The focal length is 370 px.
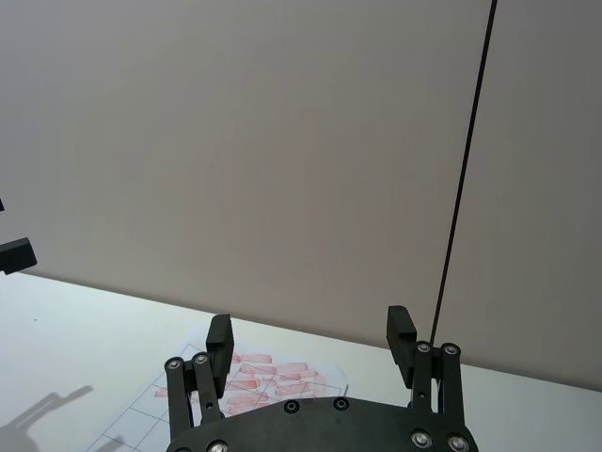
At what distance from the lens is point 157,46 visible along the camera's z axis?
1.374ft

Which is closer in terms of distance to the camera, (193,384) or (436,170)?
(193,384)

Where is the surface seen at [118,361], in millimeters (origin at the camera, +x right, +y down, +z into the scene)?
(-208, 155, 421)

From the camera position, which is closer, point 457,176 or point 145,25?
point 457,176

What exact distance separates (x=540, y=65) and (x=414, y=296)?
0.26m

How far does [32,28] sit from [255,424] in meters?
0.55

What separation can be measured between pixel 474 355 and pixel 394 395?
11.7cm

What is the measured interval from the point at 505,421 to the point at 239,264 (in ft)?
1.12

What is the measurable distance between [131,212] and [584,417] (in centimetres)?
57.9

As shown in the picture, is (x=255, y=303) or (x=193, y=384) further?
(x=255, y=303)

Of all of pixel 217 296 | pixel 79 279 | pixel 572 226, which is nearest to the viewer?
pixel 572 226

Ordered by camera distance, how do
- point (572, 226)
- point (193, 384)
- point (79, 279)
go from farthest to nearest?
point (79, 279)
point (572, 226)
point (193, 384)

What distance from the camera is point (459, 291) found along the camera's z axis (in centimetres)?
41.2

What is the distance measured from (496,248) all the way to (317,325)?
0.761ft

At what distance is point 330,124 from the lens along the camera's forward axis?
39.0 centimetres

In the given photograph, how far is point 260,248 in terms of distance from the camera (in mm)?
468

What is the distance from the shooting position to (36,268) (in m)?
0.60

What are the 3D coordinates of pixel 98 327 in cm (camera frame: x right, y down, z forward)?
(-25.7, 12.9, 46.9)

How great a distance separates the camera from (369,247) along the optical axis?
425 millimetres

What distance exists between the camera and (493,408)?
376mm

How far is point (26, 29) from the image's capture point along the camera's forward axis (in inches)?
17.76

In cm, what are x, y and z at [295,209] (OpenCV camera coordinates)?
(-0.5, -1.9, 43.6)

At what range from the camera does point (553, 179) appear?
1.133 ft
